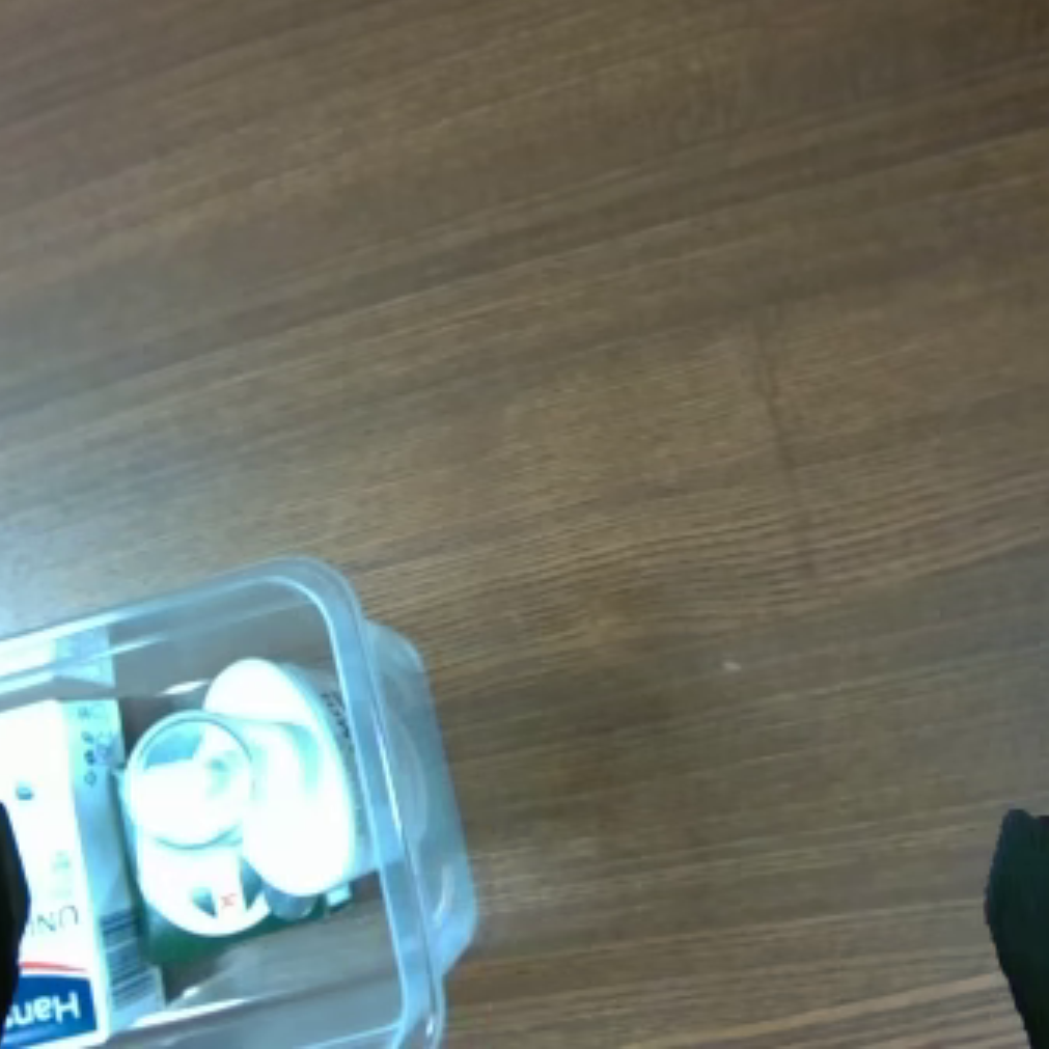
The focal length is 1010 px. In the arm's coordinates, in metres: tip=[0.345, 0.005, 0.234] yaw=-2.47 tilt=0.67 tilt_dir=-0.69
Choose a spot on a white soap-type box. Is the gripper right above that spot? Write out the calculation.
White soap-type box: at (32, 757)
Where the gripper would land: (652, 761)
Gap right in the picture ≈ -0.198 m
Gap up in the picture ≈ -0.001 m
Picture right, in the arm's axes = (cos(yaw), sin(yaw)) = (cos(-2.47), sin(-2.47)) = (-0.783, -0.622)
Picture up, in the arm's axes = (-sin(yaw), cos(yaw)) = (0.622, -0.783)
Move = gap right * picture right + gap up * picture up = -0.198 * (-0.783, -0.622) + (-0.001) * (0.622, -0.783) = (0.154, 0.124) m
New position = tip + move = (0.345, 0.005) + (0.154, 0.124) = (0.499, 0.129) m
Distance to move = sqrt(0.154^2 + 0.124^2) = 0.198 m
Lined up (within 0.02 m)? 0.198 >= 0.02, so no
